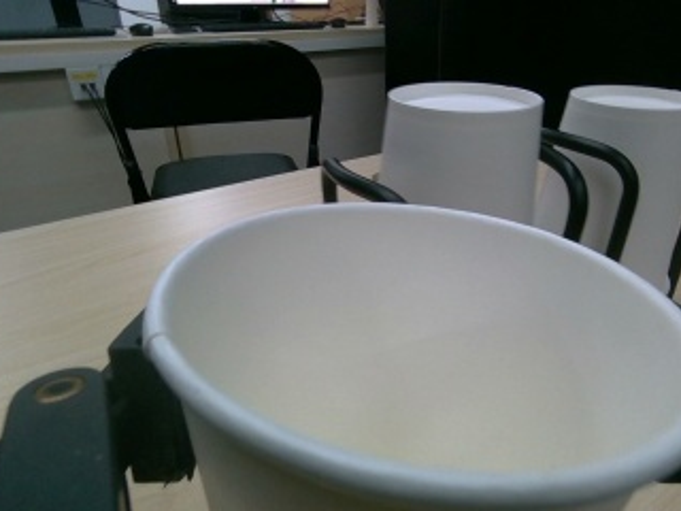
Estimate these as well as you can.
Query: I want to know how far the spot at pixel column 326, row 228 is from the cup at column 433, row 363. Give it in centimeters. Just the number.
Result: 3.9
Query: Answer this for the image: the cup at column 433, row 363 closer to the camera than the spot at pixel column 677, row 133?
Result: Yes.
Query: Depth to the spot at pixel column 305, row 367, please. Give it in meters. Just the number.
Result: 0.099
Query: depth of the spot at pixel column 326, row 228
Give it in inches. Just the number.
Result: 3.9
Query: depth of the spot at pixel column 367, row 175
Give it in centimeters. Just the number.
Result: 54.2
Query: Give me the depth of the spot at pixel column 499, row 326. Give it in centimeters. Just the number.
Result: 9.7
